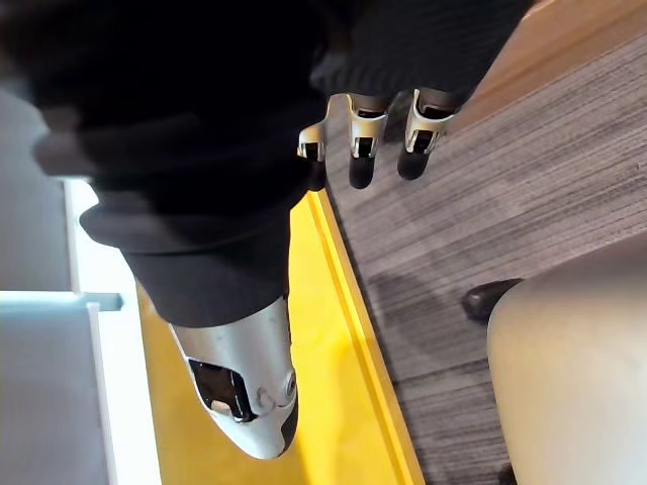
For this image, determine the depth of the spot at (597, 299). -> 12.8cm
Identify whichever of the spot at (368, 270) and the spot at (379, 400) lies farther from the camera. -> the spot at (368, 270)
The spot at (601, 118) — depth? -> 49.8cm
